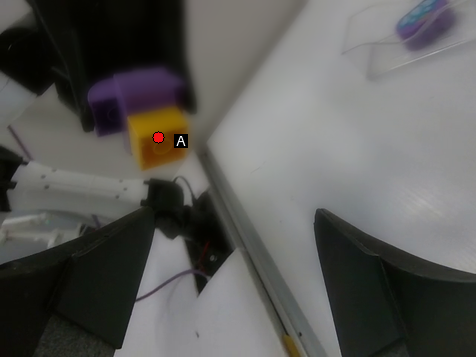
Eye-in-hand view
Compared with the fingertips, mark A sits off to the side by 5 cm to the left.
